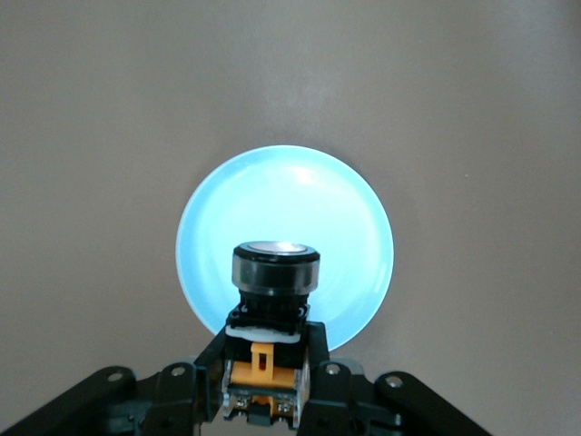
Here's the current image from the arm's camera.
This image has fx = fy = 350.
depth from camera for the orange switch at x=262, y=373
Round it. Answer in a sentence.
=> Along the camera's viewing axis, the orange switch at x=262, y=373 is 5 inches out.
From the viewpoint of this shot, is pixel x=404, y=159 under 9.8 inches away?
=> no
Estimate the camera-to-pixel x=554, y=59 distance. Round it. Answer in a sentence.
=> Pixel x=554, y=59 sits 12 inches from the camera.
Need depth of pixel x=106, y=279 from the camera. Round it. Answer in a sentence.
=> From the lens, pixel x=106, y=279 is about 13 inches away.
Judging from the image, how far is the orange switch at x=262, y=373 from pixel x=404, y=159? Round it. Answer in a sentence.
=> The orange switch at x=262, y=373 and pixel x=404, y=159 sit about 9 inches from each other.
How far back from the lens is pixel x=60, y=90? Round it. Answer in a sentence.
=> The distance from the camera to pixel x=60, y=90 is 12 inches.
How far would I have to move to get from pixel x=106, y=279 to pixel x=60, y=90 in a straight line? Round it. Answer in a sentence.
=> As the crow flies, pixel x=106, y=279 to pixel x=60, y=90 is 7 inches.
